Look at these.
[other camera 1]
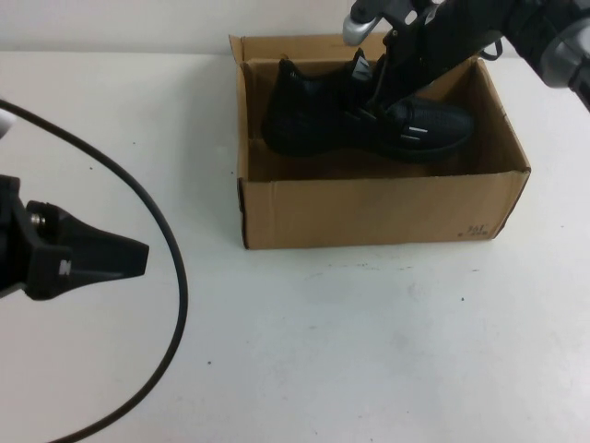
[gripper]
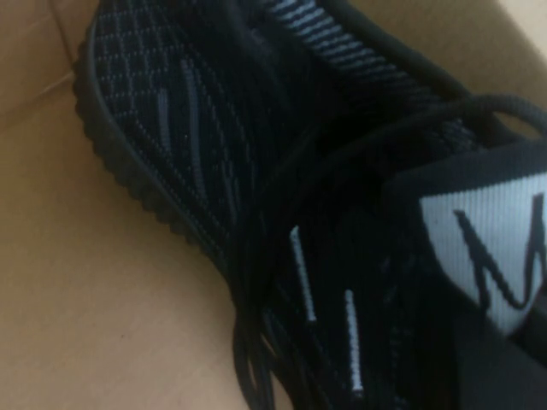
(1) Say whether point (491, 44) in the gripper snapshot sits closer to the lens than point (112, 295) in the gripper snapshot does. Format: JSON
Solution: {"result": true}
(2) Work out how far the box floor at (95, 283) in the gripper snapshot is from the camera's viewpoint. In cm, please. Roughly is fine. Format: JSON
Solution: {"result_cm": 23}
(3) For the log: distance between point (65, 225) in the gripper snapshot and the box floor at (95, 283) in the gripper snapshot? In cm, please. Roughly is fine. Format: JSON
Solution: {"result_cm": 3}
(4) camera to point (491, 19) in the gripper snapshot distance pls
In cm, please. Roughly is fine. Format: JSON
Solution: {"result_cm": 17}
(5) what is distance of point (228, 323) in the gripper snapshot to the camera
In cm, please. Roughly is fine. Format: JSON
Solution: {"result_cm": 24}
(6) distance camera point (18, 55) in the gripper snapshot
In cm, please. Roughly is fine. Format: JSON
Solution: {"result_cm": 22}
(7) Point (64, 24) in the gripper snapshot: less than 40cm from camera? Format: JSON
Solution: {"result": true}
